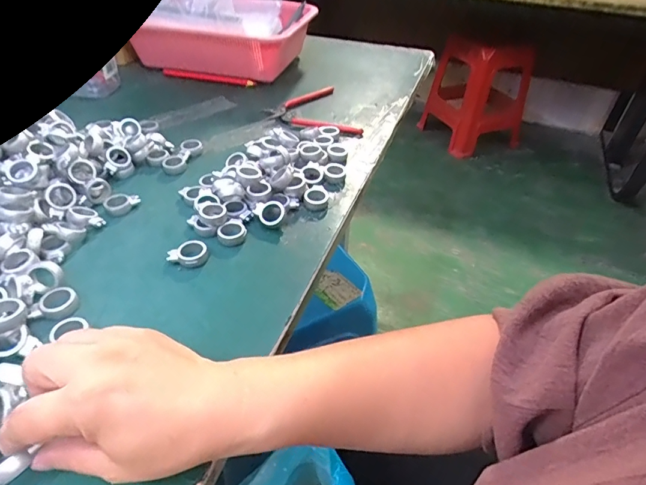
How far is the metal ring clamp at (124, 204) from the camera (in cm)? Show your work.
Opposite edges: (102, 203), (140, 203)
True size parallel to the image plane ~ 3.8 cm
Size in pixels = 140 - 102 = 38 px
Focal length ~ 420 px
Distance from the camera = focal length * true size / size in pixels = 420 * 3.8 / 38 = 42.0 cm
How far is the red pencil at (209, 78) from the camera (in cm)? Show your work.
Opposite edges: (162, 71), (257, 84)
True size parallel to the image plane ~ 15.7 cm
Size in pixels = sqrt((257 - 162)**2 + (84 - 71)**2) = 96 px
Distance from the camera = focal length * true size / size in pixels = 420 * 15.7 / 96 = 68.7 cm
